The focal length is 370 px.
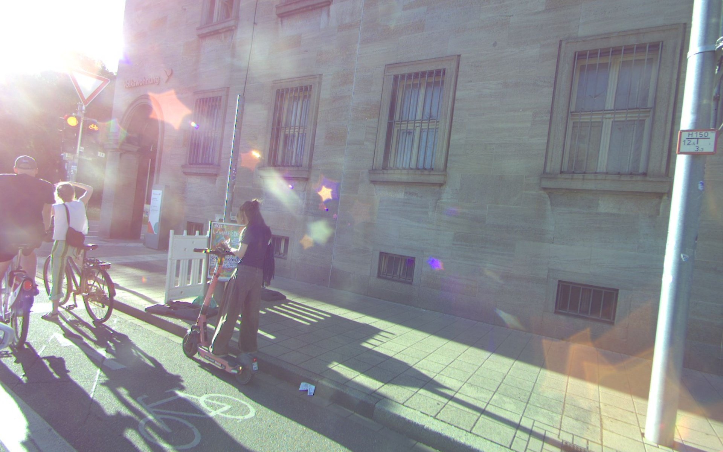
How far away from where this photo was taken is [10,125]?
105 ft

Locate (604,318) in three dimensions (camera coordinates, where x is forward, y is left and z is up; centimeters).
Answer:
(580, -377, -123)

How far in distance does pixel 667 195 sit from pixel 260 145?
337 inches

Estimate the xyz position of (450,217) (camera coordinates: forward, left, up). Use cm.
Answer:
(702, -166, 33)

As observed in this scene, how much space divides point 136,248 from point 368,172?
27.0 feet

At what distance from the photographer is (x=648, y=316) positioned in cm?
543

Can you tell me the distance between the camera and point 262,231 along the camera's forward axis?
3894 mm

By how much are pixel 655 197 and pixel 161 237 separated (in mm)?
12067

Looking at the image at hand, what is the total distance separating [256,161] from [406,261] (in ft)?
16.1

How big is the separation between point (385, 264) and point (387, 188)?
61.9 inches

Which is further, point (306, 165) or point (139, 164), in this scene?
point (139, 164)

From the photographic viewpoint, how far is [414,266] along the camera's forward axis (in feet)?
24.5

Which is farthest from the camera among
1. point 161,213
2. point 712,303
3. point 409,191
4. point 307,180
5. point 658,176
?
point 161,213

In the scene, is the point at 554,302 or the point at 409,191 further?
the point at 409,191

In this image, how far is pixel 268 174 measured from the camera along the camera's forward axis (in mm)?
9429

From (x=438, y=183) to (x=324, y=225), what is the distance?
284cm

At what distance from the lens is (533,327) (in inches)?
243

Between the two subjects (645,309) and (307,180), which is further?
(307,180)

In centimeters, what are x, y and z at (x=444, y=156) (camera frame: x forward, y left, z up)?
(714, -155, 147)

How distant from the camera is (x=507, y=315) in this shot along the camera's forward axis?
6.39 meters

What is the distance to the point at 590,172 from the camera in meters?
6.14

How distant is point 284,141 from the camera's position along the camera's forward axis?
30.7ft

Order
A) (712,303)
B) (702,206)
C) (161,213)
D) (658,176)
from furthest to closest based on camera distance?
(161,213)
(658,176)
(712,303)
(702,206)
